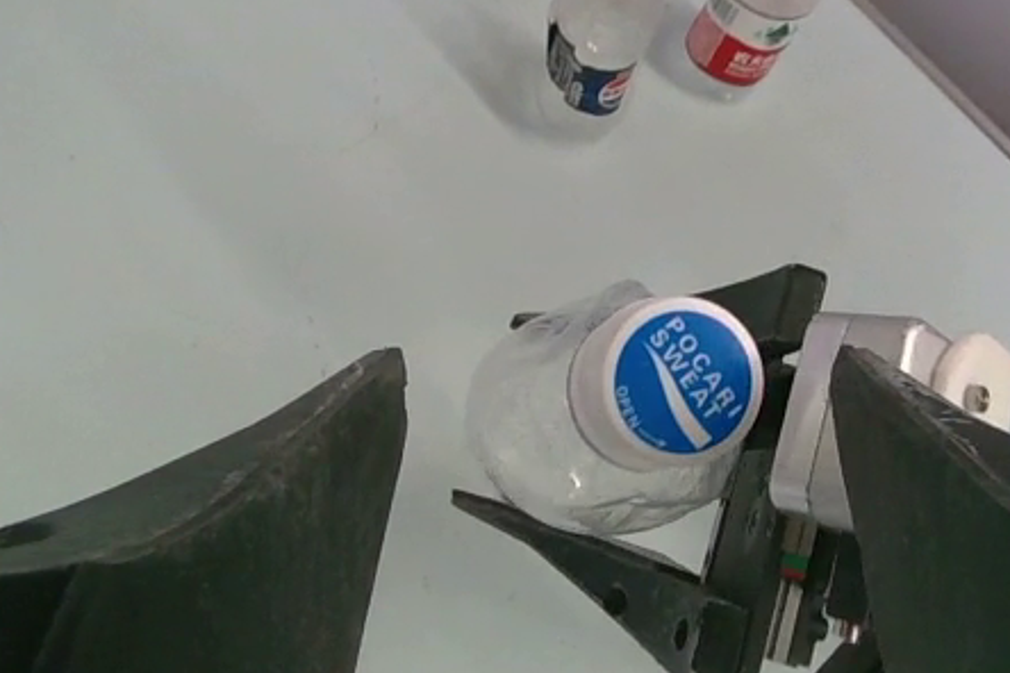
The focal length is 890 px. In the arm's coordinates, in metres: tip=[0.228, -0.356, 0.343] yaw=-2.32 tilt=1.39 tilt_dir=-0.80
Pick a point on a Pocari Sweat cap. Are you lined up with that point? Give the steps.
Pocari Sweat cap: at (667, 378)
Spot straight below the gripper: (589, 417)
Offset right in the image: about 0.012 m
Offset up in the image: about 0.006 m
Image right, in the arm's axes = (cos(yaw), sin(yaw)) = (cos(-2.32), sin(-2.32)) = (-0.681, -0.732)
Image up, in the arm's axes = (-sin(yaw), cos(yaw)) = (0.732, -0.681)
Move = offset right * image right + offset up * image up = 0.012 * (-0.681, -0.732) + 0.006 * (0.732, -0.681) = (-0.004, -0.013) m
Goal = tip + move = (0.228, -0.356) + (-0.004, -0.013) = (0.224, -0.369) m
Distance to move = sqrt((-0.004)^2 + (-0.013)^2) = 0.014 m
Lined up (within 0.02 m)? 0.014 < 0.02, so yes
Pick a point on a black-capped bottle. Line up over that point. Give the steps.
Black-capped bottle: at (588, 48)
Spot straight below the gripper: (589, 417)
Offset right in the image: about 0.039 m
Offset up in the image: about 0.284 m
Image right, in the arm's axes = (cos(yaw), sin(yaw)) = (cos(-2.32), sin(-2.32)) = (-0.681, -0.732)
Image up, in the arm's axes = (-sin(yaw), cos(yaw)) = (0.732, -0.681)
Move = offset right * image right + offset up * image up = 0.039 * (-0.681, -0.732) + 0.284 * (0.732, -0.681) = (0.181, -0.222) m
Goal = tip + move = (0.228, -0.356) + (0.181, -0.222) = (0.409, -0.578) m
Distance to move = sqrt(0.181^2 + (-0.222)^2) = 0.286 m
Lined up already (within 0.02 m)? 0.286 >= 0.02, so no
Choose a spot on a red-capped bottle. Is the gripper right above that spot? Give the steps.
Red-capped bottle: at (756, 3)
Spot straight below the gripper: (589, 417)
Offset right in the image: about 0.141 m
Offset up in the image: about 0.339 m
Image right, in the arm's axes = (cos(yaw), sin(yaw)) = (cos(-2.32), sin(-2.32)) = (-0.681, -0.732)
Image up, in the arm's axes = (-sin(yaw), cos(yaw)) = (0.732, -0.681)
Move = offset right * image right + offset up * image up = 0.141 * (-0.681, -0.732) + 0.339 * (0.732, -0.681) = (0.152, -0.334) m
Goal = tip + move = (0.228, -0.356) + (0.152, -0.334) = (0.380, -0.690) m
Distance to move = sqrt(0.152^2 + (-0.334)^2) = 0.367 m
Lined up (within 0.02 m)? 0.367 >= 0.02, so no
